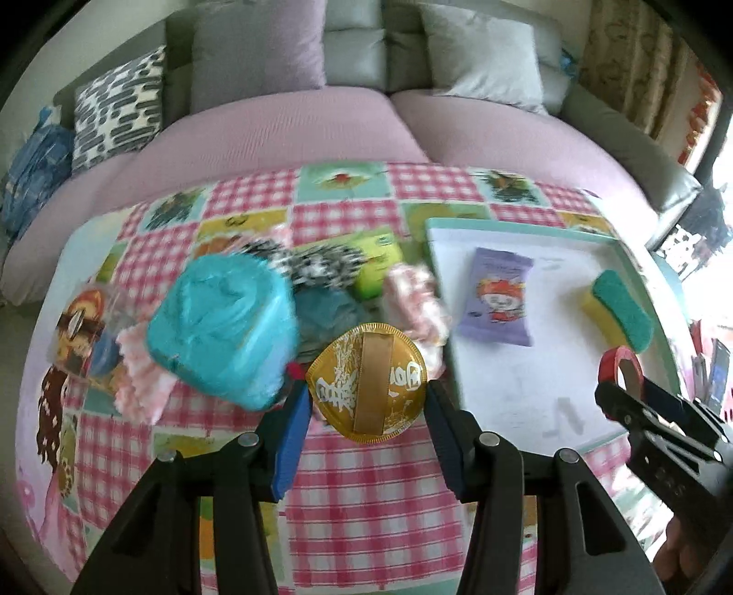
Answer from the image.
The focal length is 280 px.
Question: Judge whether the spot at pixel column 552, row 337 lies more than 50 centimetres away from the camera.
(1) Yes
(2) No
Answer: (2)

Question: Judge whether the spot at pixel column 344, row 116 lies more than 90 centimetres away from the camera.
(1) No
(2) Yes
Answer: (1)

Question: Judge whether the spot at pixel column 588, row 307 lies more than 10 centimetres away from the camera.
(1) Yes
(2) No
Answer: (1)

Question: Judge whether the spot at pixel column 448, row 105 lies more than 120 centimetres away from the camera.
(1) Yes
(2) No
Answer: (2)

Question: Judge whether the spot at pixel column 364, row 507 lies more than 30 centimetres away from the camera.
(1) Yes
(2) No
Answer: (2)

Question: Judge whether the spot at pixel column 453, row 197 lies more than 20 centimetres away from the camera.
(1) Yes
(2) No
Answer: (1)

